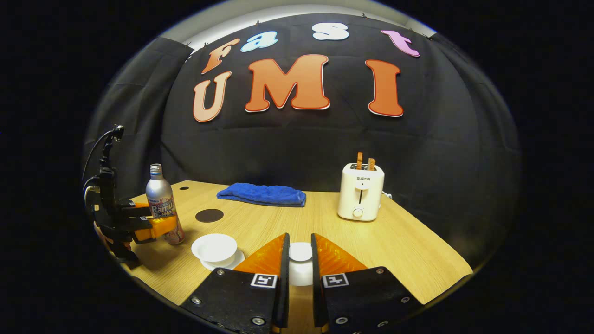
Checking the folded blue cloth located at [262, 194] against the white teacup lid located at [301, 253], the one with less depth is the white teacup lid.
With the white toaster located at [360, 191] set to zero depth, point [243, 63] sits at 6.2 in.
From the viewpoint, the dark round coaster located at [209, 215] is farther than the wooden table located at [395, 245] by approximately 5.7 in.
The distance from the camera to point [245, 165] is 26.1 in.
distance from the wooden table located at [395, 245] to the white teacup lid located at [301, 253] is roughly 11.0 in
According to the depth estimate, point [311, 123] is 21.4 in from the camera.
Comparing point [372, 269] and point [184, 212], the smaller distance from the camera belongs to point [372, 269].
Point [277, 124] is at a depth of 22.6 in.
